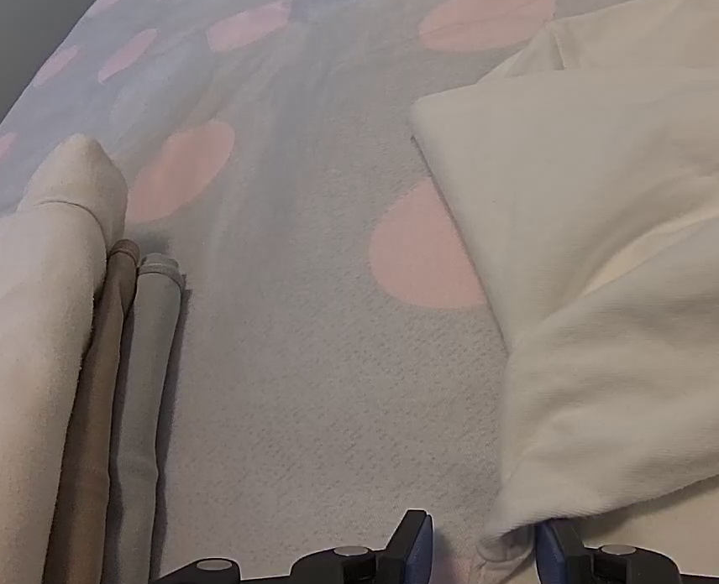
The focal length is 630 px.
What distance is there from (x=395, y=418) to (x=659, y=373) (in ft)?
0.28

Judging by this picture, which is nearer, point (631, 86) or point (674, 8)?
point (631, 86)

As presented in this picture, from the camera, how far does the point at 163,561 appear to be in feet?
0.67

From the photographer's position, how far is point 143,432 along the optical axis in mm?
222

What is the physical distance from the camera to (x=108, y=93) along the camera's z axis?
0.48 metres

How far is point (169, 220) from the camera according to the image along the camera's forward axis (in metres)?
0.31

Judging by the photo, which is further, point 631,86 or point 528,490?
point 631,86

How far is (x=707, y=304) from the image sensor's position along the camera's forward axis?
0.13m

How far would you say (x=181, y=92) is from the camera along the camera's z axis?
0.40 m

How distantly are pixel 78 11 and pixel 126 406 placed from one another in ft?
6.56

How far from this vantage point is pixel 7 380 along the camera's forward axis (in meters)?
0.19

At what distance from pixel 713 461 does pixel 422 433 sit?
0.09 meters

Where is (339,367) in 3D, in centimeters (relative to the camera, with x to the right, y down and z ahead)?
(-0.7, 2.6, 21.6)

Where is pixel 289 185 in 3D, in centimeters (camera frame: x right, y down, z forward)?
(-3.3, -4.9, 28.7)

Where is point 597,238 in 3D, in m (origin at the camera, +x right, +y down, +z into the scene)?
(0.071, -0.017, 0.179)

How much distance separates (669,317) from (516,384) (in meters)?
0.04

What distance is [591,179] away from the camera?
0.620 feet

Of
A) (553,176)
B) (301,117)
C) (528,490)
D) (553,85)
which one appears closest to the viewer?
(528,490)

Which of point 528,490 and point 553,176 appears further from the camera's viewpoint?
point 553,176

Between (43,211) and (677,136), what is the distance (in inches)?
9.65

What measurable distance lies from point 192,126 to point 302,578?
323 mm

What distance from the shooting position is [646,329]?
0.14 meters

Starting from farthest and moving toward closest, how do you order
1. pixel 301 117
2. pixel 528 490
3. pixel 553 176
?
pixel 301 117
pixel 553 176
pixel 528 490
